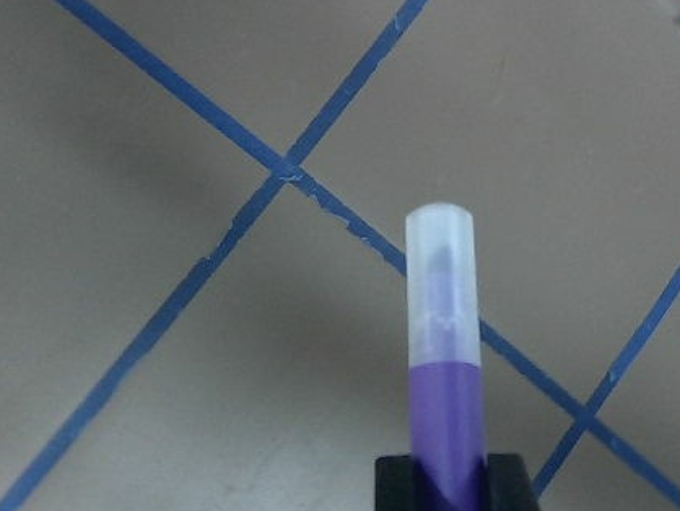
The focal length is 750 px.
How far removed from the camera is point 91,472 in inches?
15.64

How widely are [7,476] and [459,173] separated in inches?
11.26

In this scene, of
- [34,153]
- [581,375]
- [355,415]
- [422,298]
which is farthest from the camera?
[581,375]

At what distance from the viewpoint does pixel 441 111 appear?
1.421 ft

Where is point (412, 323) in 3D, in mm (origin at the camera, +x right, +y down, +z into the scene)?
(16, 15, 166)

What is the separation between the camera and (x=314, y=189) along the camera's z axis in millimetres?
418

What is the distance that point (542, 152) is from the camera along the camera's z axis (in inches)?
17.68

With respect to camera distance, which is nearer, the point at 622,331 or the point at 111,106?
the point at 111,106

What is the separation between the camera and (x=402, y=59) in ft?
1.399

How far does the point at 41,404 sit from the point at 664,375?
0.367 m

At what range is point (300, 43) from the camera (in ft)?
1.354

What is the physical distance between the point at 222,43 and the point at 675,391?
0.352 m

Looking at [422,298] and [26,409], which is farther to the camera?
[26,409]

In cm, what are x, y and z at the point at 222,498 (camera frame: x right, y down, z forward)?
(-6.3, 13.0, 41.3)

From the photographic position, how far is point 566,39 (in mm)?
450

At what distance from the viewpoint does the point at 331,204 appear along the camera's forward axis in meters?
0.420

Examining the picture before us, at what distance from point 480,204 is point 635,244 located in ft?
0.358

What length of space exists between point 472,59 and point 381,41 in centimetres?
5.6

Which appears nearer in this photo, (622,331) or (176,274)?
(176,274)

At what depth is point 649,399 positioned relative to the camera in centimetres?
47.3

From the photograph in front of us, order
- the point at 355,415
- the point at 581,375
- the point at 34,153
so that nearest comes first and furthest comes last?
the point at 34,153 < the point at 355,415 < the point at 581,375

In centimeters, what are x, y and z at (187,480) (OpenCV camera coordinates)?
(-8.0, 11.9, 40.9)

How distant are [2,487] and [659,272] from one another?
39.4 cm
